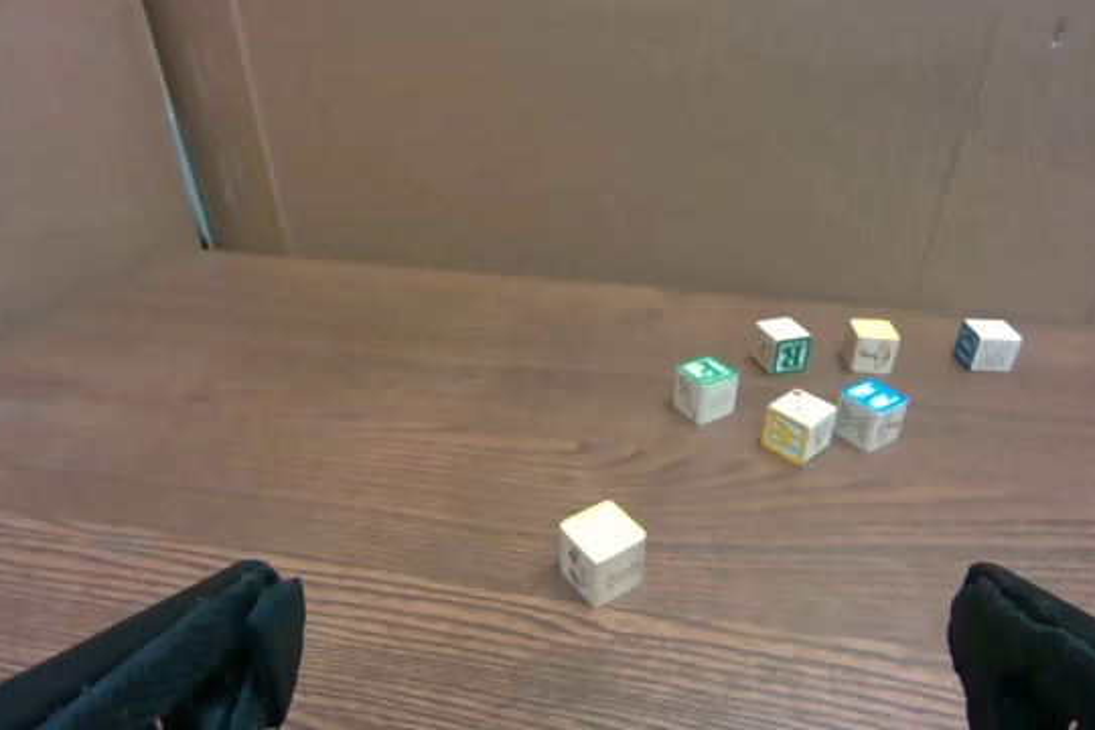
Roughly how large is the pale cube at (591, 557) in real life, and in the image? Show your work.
True size ≈ 4.4 cm
Endpoints: (562, 572), (644, 532)
Size in pixels = √((644 - 562)² + (572 - 532)²) = 91 px
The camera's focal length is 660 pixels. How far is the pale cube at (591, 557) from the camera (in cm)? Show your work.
Depth = focal length · true size / size in pixels = 660 · 4.4 / 91 = 31.9 cm
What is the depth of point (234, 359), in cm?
49.0
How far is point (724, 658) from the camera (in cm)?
28.0
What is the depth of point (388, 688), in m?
0.264
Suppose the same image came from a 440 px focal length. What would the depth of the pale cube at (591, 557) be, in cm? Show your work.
Depth = focal length · true size / size in pixels = 440 · 4.4 / 91 = 21.3 cm
